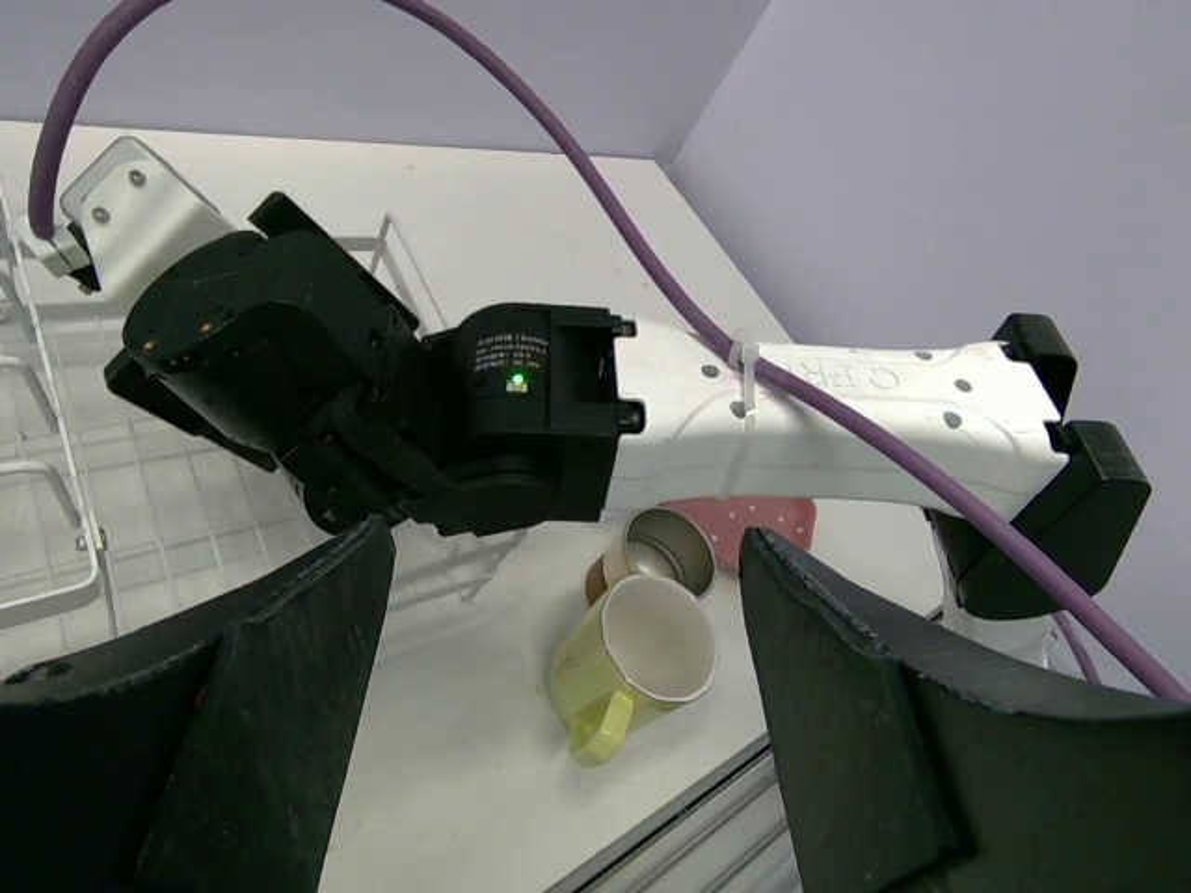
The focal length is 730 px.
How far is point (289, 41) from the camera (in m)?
0.638
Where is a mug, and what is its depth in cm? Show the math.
Position in the image: (639, 659)
Edges: (556, 710), (700, 610)
Size in the image = sqrt((700 - 556)^2 + (710 - 610)^2) = 175 px
Physical size ≈ 11.9 cm
Distance = focal length * physical size / size in the image = 730 * 11.9 / 175 = 49.6 cm
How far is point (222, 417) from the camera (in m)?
0.241
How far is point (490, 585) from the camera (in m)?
0.547
